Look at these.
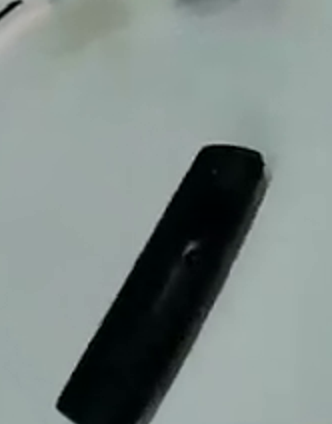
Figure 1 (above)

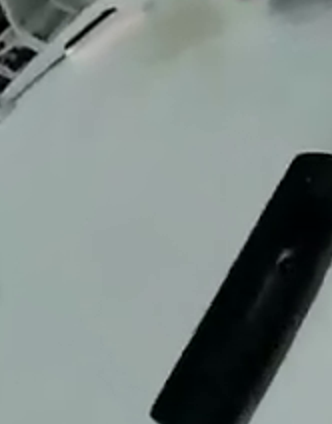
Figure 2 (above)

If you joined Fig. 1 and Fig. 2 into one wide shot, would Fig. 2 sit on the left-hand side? yes
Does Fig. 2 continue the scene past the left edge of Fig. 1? yes
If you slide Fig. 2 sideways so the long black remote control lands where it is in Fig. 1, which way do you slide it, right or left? left
